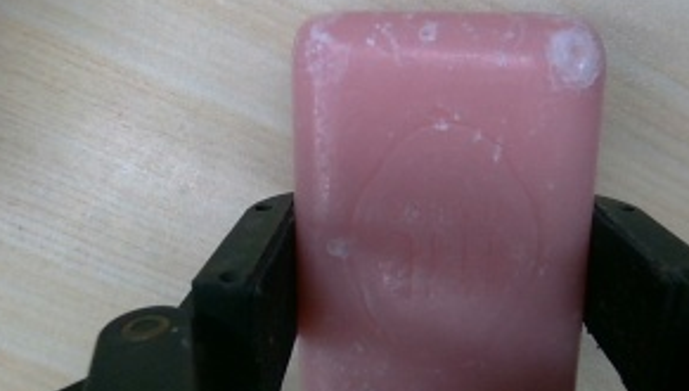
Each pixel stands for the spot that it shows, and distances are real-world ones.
The spot at (22, 133) lies at a distance from the spot at (453, 316) of about 10.9cm.
Along the camera's viewing axis, the spot at (22, 133) is 12.8cm out.
When the spot at (453, 316) and the spot at (252, 20) are compared by camera distance, the farther is the spot at (252, 20).
Looking at the spot at (505, 164) and the spot at (223, 10), what sits nearer the lens is the spot at (505, 164).
